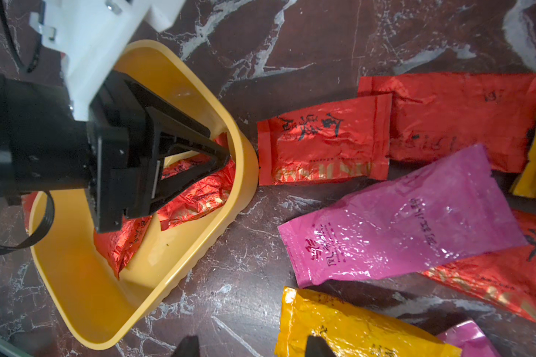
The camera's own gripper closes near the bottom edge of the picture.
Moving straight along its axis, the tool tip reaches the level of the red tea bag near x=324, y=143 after 123 millimetres.
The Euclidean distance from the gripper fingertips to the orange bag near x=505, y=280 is 154 millimetres.
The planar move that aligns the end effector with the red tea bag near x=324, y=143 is 54 millimetres to the right and 44 millimetres up.
